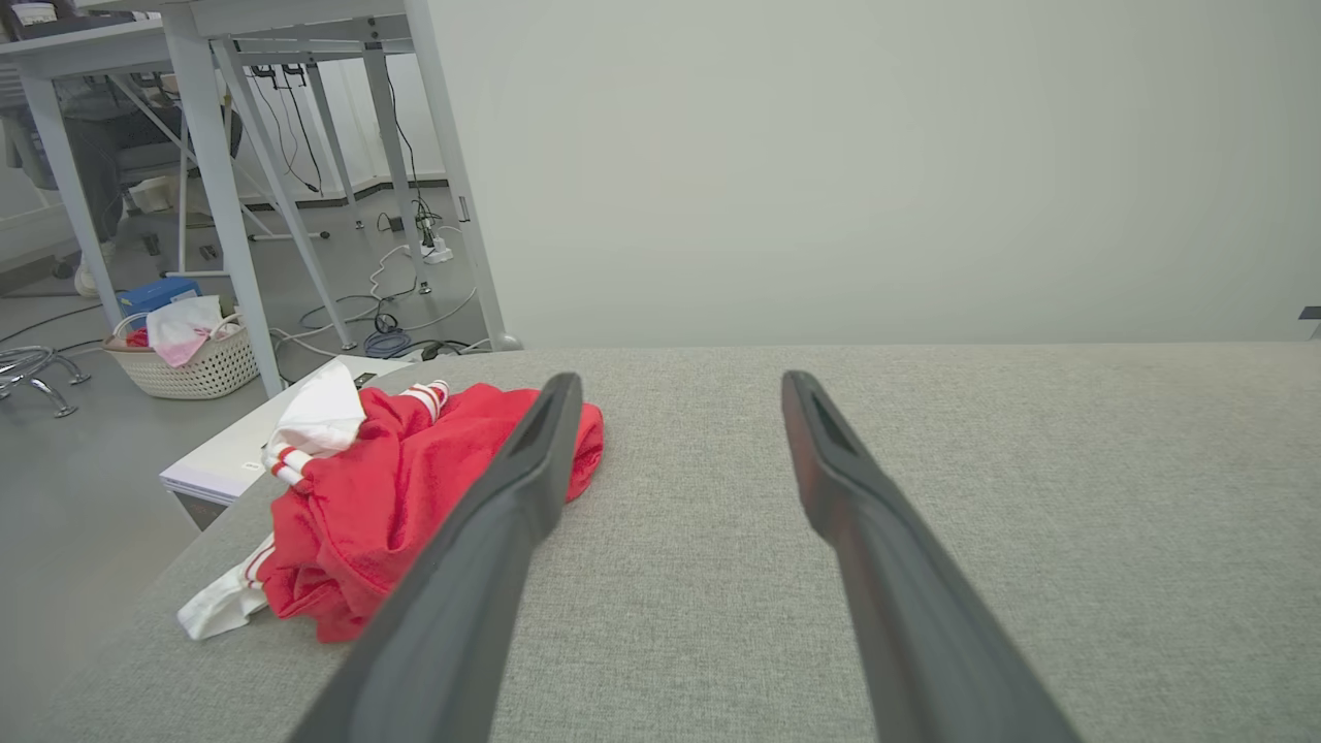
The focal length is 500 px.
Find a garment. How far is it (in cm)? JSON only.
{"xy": [368, 502], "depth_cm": 22.1}
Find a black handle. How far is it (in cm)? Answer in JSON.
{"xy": [956, 687], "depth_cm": 5.1}
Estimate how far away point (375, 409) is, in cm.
31.8
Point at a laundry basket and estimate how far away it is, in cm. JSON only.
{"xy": [218, 373], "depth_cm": 110.7}
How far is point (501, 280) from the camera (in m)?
0.735
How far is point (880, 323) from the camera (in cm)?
70.4
